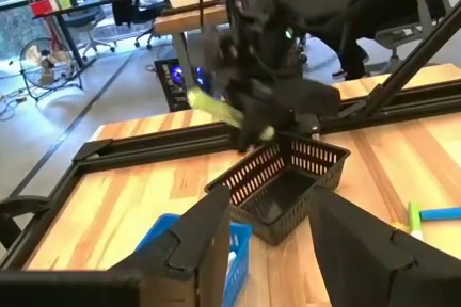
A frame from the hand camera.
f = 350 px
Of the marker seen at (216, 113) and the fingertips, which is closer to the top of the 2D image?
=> The marker seen at (216, 113) is closer to the top edge than the fingertips.
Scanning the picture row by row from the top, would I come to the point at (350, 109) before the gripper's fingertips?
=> Yes.
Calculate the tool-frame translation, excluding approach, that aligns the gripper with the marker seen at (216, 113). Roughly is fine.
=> Move 4 centimeters left and 4 centimeters down.
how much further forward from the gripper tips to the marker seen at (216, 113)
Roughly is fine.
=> Estimated 26 centimeters.
